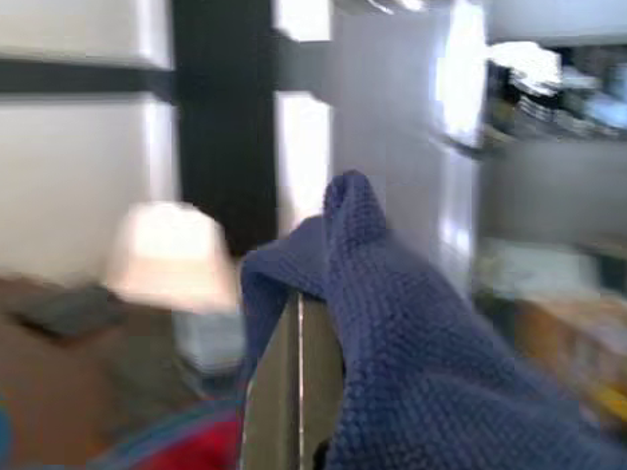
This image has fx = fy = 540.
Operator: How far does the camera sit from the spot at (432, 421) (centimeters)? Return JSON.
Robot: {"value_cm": 6.5}
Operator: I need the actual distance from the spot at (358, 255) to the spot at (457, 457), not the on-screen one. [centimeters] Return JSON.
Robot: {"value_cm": 2.9}
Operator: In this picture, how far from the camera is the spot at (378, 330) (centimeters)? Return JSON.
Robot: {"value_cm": 7.0}
